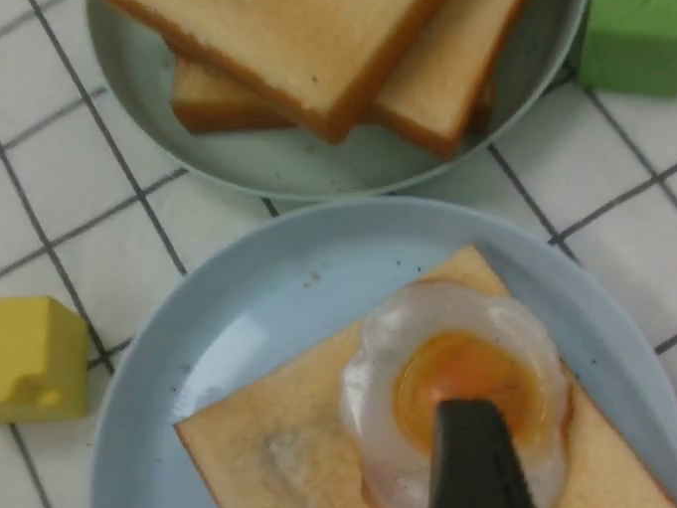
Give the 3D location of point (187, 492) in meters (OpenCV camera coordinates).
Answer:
(-0.051, 0.081, 0.305)

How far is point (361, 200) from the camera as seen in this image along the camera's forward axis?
12.17 inches

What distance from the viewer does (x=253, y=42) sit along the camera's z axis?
290 mm

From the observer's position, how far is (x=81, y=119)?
35.3 centimetres

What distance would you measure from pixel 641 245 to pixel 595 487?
9.2 cm

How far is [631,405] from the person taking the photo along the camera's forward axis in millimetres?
292

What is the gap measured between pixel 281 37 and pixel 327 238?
72 millimetres

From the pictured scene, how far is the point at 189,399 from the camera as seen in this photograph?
314 millimetres

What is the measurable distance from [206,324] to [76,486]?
72 millimetres

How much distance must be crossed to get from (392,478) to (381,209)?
3.59 inches

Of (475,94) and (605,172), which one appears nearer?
(475,94)

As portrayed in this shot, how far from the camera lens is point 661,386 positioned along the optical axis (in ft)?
0.923

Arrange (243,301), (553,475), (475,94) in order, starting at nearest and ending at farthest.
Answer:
(553,475), (475,94), (243,301)

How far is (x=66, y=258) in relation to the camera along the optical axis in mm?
337

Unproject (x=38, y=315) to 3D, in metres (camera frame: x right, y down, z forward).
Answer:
(-0.099, 0.020, 0.294)

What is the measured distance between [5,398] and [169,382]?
0.182 ft

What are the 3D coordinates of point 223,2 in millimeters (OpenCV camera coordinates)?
(-38, -83, 294)

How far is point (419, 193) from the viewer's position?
1.080 feet

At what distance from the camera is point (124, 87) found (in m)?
0.340

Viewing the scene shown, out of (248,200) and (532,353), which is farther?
(248,200)

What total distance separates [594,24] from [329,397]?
5.89 inches

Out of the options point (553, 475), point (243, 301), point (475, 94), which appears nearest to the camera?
point (553, 475)

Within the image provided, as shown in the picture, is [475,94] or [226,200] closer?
[475,94]
